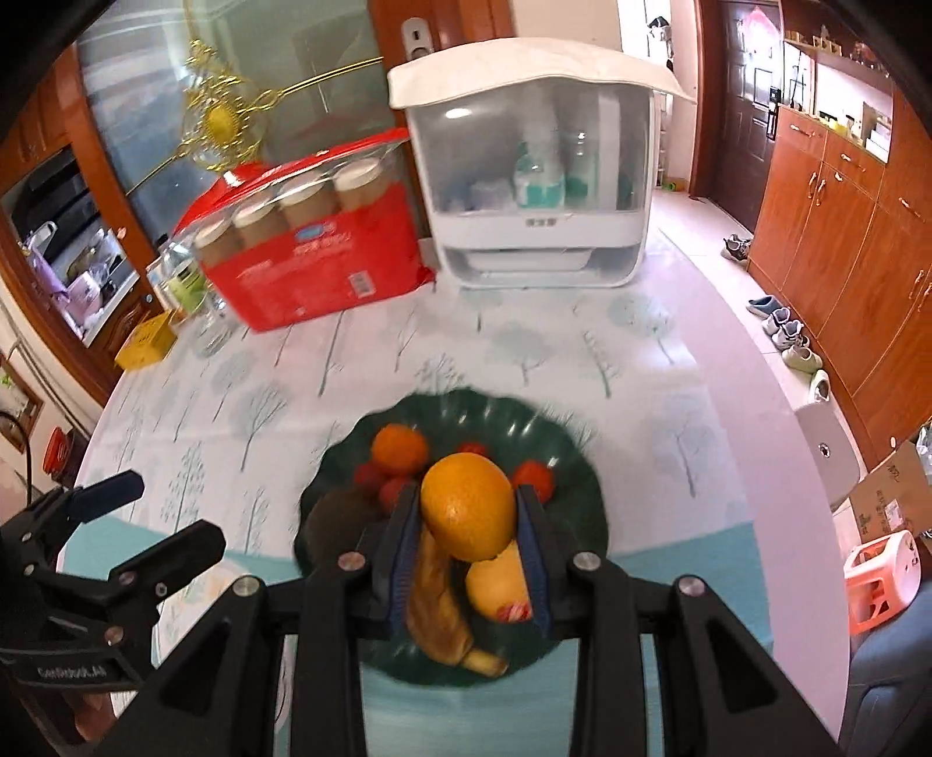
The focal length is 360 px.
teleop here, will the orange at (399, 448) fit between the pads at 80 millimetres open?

Yep.

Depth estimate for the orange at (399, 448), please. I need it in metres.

Approximately 0.27 metres.

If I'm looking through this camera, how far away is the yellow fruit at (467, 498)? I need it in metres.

Approximately 0.11 metres.

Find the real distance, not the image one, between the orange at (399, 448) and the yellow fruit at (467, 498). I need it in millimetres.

Approximately 173 millimetres.

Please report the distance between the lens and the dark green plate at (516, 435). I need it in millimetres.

Approximately 289 millimetres.

